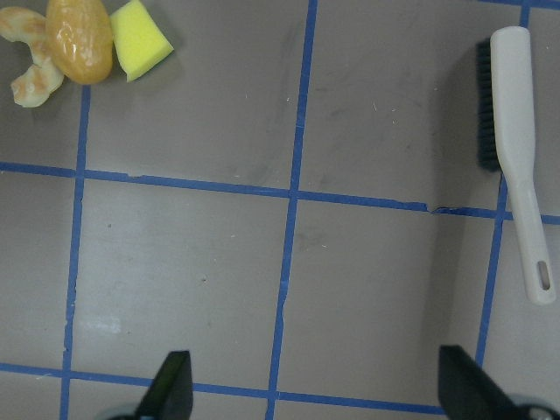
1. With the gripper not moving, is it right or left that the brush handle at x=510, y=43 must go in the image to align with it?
left
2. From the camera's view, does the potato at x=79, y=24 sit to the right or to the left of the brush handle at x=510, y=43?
left
